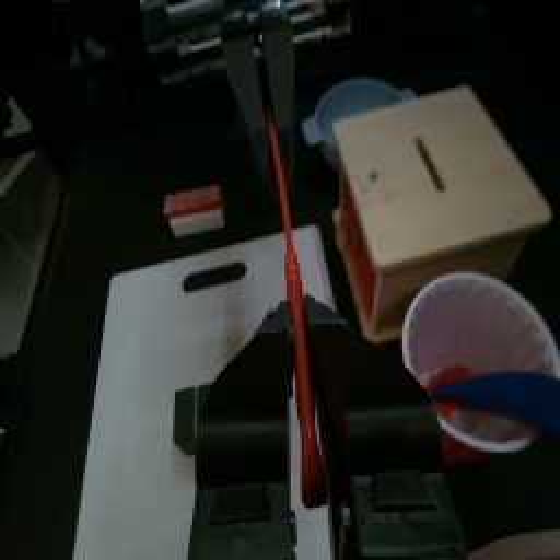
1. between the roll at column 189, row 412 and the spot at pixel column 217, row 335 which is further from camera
spot at pixel column 217, row 335
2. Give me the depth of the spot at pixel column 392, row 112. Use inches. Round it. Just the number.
13
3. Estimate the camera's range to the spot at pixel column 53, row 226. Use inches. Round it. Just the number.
18
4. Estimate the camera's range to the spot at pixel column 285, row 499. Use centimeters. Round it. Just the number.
7
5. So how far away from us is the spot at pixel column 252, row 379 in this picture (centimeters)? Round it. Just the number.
9
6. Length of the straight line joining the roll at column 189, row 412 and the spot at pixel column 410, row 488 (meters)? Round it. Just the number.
0.26
